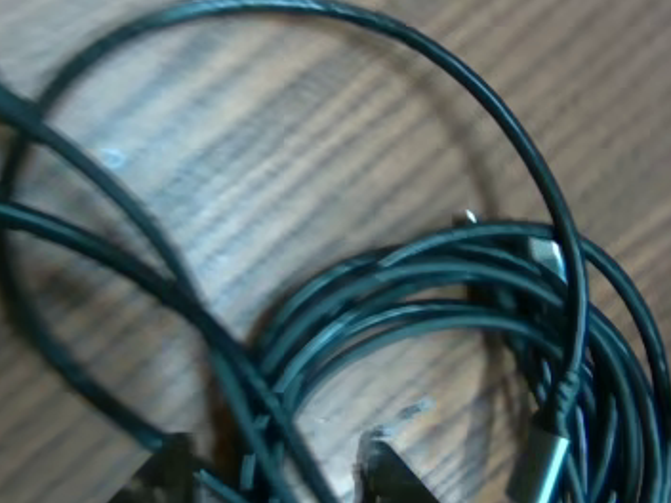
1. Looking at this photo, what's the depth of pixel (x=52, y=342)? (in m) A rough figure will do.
Its depth is about 0.14 metres.
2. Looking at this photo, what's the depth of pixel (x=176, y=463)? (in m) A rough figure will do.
Its depth is about 0.08 metres.
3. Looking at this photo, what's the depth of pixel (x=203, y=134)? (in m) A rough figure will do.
Its depth is about 0.16 metres.
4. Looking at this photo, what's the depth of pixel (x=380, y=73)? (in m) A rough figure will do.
Its depth is about 0.18 metres.
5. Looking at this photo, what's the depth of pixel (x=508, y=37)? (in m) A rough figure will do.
Its depth is about 0.20 metres.
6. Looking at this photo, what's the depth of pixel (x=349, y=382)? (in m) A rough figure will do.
Its depth is about 0.17 metres.
